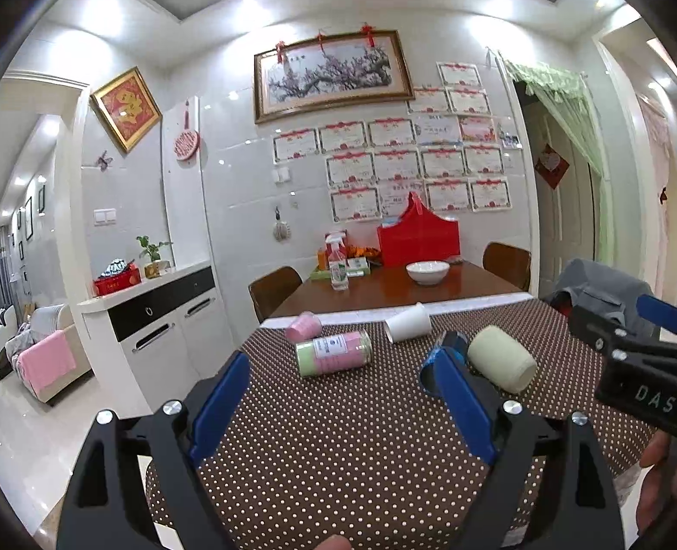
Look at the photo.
Tell me by how much the surface at (x=415, y=138) is farther from the camera than the surface at (x=475, y=341).
3.1ft
What's the distance between the surface at (x=200, y=259) and the surface at (x=401, y=214)?
4.4ft
What's the z-distance of the surface at (x=302, y=409) from the camera?
1.2ft
In this photo, does the surface at (x=208, y=403) lie less than 0.12ft from the point the shot was taken from? Answer yes or no.
no
